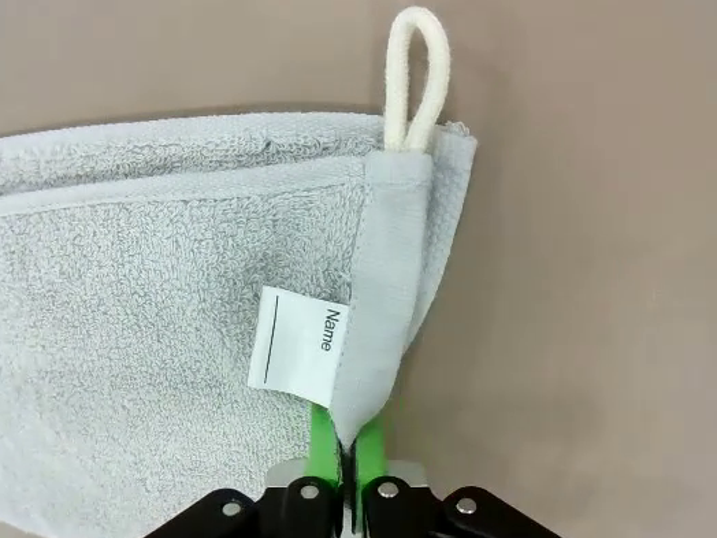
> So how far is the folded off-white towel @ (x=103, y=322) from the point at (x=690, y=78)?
19.7 cm
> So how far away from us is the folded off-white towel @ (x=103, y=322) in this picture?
15.1 cm
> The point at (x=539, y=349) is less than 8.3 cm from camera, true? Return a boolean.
False
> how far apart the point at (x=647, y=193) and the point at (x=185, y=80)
13.4 cm
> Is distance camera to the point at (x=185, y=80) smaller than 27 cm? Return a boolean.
True
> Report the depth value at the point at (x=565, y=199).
12.9 cm
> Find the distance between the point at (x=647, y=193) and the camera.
12.6 cm
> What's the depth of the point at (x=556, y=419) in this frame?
15.4 cm
